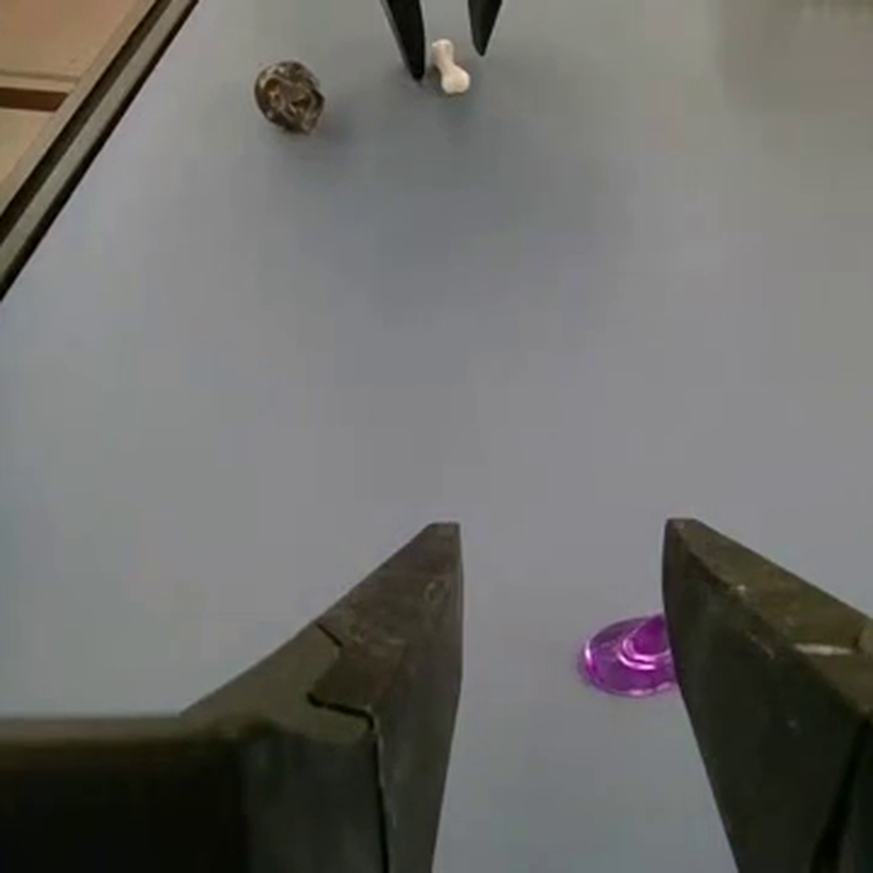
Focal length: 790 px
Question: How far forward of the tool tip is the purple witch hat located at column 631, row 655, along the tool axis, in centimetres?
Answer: 2.8 centimetres

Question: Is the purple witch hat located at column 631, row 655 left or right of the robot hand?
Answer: right

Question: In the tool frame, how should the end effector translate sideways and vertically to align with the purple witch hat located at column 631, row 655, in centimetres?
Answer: right: 1.7 centimetres / down: 3.6 centimetres

